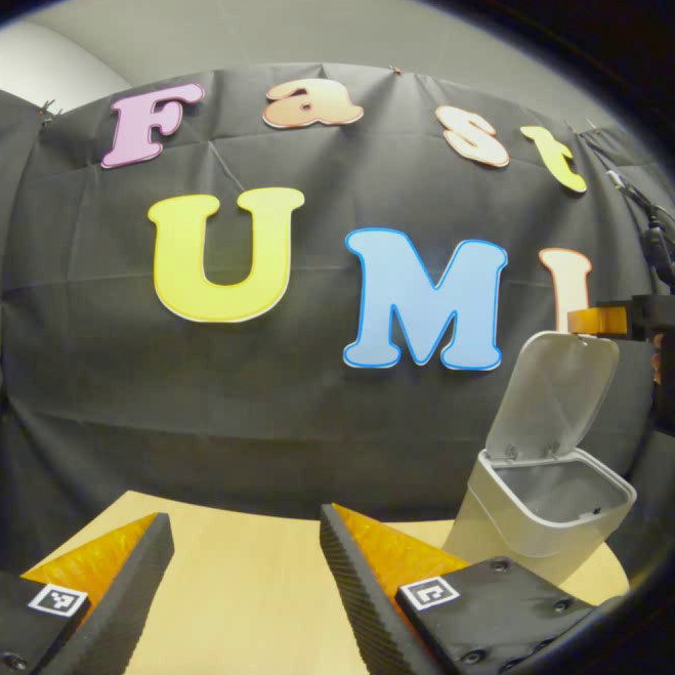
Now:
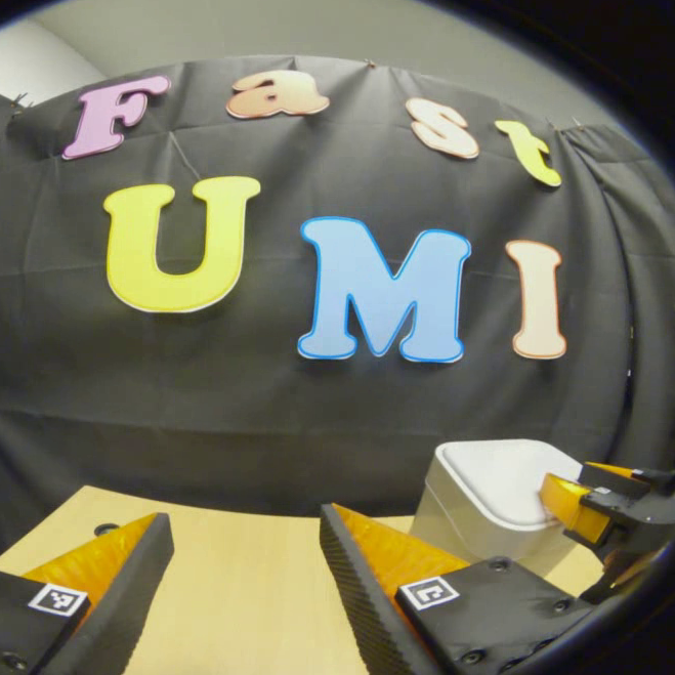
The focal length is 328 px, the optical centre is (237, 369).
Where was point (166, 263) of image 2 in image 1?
[214, 273]
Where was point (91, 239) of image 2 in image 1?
[136, 248]
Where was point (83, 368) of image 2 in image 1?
[130, 375]
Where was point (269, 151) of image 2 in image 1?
[309, 161]
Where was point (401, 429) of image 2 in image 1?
[443, 436]
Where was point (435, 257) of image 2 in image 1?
[474, 267]
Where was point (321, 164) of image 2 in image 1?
[360, 174]
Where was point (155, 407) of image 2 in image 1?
[202, 414]
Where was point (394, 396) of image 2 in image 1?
[436, 404]
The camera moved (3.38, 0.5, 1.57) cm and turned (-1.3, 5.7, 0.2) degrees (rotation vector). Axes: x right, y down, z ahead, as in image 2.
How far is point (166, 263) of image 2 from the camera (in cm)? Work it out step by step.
Same point in image 1: (214, 273)
Lens distortion: too large to triangulate
Estimated depth ≈ 70.7 cm
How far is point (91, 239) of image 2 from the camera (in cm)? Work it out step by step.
Same point in image 1: (136, 248)
Lens distortion: too large to triangulate
Estimated depth ≈ 70.4 cm
